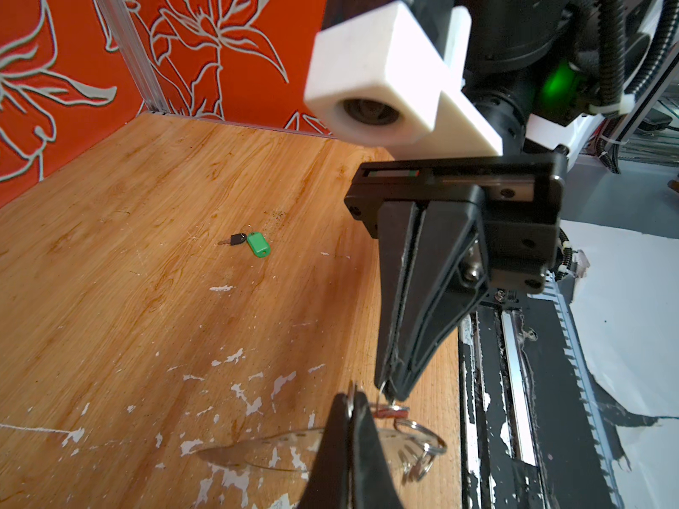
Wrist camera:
### What depth does the camera see the surface at (371, 478) at? Report lengths in mm. Just the number.
64

### Does the gap between the lens and the surface at (523, 45) exceed 300 millimeters?
no

### Guess how far the green key at (258, 244) is from the lens. Report lengths in mm. Just the number.
414

### For this image, determine the depth of the surface at (173, 345). Report lengths in mm. Just the number.
326

### camera to the surface at (110, 269) distance pls
Report lengths in mm. Just the number.
393

